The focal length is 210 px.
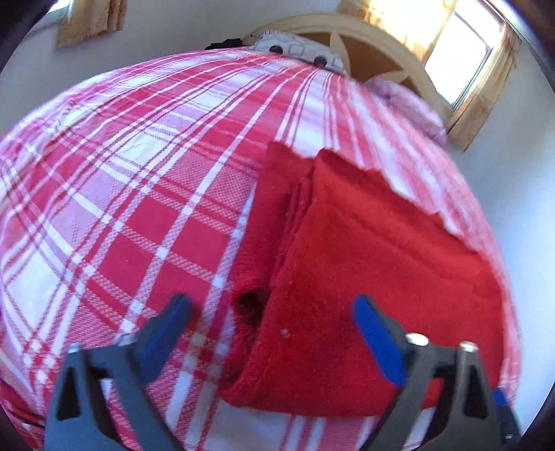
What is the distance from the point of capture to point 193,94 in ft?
0.833

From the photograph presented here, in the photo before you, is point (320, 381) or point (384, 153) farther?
point (384, 153)

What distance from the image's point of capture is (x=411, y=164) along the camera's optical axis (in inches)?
15.40

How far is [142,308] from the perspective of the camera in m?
0.091

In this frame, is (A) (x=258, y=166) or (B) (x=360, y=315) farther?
(A) (x=258, y=166)

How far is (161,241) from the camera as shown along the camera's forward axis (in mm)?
117

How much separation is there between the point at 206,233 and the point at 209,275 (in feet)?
0.095

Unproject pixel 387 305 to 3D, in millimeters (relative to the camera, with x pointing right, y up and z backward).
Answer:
(79, -48, -125)

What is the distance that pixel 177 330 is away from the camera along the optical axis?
0.078 meters

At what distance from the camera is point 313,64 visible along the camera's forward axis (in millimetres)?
928

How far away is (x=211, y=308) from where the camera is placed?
105 millimetres

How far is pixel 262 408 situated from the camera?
0.080 meters

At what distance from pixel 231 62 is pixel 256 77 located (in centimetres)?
16.5

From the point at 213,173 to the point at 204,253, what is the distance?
75 millimetres

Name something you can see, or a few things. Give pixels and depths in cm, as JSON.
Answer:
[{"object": "cloth", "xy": [364, 278], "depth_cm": 13.1}]

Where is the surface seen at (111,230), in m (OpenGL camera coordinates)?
(-0.102, 0.004, -0.107)

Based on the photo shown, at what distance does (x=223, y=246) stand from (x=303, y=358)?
0.081 meters

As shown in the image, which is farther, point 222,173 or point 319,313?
point 222,173
